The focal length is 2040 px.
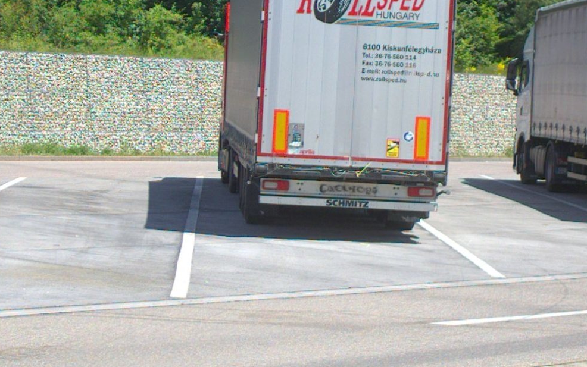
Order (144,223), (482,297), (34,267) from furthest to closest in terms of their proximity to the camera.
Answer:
(144,223), (34,267), (482,297)

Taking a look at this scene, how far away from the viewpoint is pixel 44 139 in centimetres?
5116

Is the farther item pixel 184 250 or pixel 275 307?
pixel 184 250

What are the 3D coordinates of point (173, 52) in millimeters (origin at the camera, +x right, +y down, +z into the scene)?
(-3356, -3663, 57089)

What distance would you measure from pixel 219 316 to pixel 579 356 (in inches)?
158

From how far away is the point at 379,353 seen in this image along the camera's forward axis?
14086 mm

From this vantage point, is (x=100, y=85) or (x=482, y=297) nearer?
(x=482, y=297)

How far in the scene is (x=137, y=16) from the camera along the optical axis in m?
57.6

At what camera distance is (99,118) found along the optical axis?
5277cm

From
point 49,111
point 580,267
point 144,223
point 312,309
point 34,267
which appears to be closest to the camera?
point 312,309

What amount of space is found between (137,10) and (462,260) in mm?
33939

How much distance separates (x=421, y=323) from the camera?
54.5 ft

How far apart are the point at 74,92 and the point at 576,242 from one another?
85.9 ft

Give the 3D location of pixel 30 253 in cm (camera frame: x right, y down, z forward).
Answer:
(-295, 78, 2281)

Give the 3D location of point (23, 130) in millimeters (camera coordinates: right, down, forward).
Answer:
(-6746, -1311, 50771)

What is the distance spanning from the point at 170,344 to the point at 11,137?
1429 inches

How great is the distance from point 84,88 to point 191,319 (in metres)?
36.2

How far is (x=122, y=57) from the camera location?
53581 mm

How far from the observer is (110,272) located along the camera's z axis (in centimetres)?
2114

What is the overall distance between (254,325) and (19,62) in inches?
1405

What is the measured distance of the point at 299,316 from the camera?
1717 centimetres

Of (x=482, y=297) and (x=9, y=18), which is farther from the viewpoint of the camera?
(x=9, y=18)

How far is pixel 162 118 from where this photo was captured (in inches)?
2140
